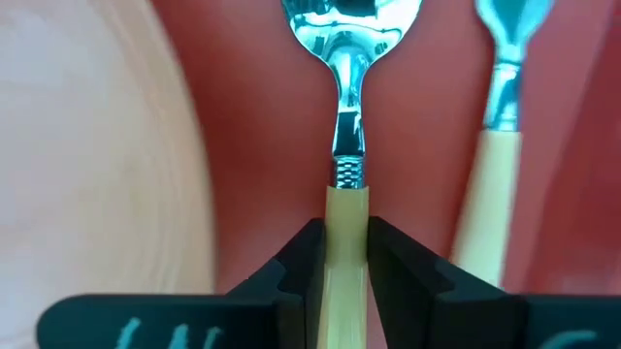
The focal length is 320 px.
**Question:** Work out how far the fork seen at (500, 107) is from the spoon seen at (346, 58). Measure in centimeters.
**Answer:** 5.0

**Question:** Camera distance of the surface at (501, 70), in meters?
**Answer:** 0.094

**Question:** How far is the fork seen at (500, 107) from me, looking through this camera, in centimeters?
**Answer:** 9.6

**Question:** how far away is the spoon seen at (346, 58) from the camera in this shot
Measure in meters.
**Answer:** 0.093

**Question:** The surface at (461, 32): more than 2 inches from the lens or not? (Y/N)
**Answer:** Y

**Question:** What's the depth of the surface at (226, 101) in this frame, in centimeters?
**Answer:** 10.5

